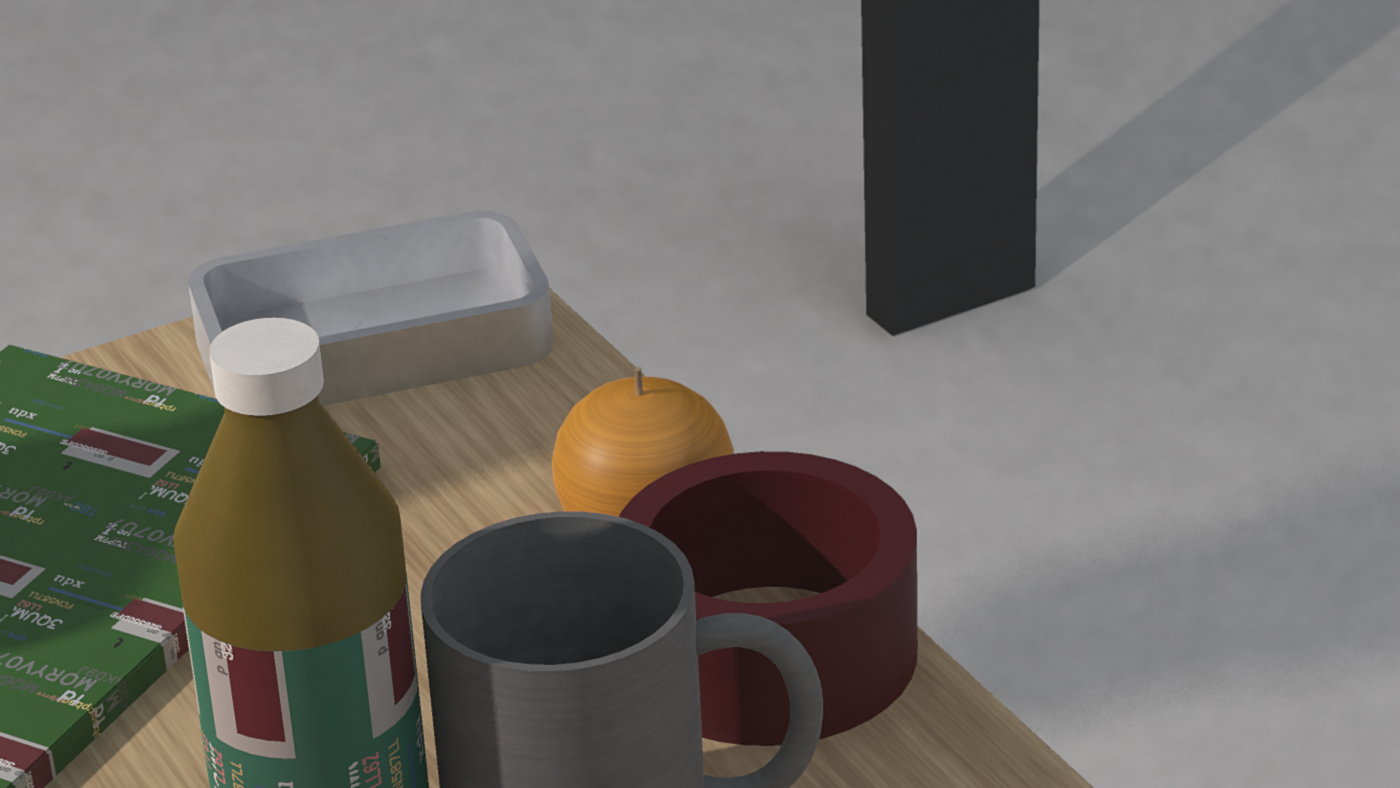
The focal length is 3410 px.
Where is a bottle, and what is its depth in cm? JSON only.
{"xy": [295, 585], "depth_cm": 93.8}
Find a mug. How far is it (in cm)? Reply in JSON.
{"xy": [595, 705], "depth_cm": 97.0}
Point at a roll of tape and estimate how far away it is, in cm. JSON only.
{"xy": [797, 548], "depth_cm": 115.8}
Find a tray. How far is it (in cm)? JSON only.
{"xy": [391, 302], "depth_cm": 133.5}
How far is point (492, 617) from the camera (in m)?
1.037
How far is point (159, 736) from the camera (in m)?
1.111
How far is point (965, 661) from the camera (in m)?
2.454
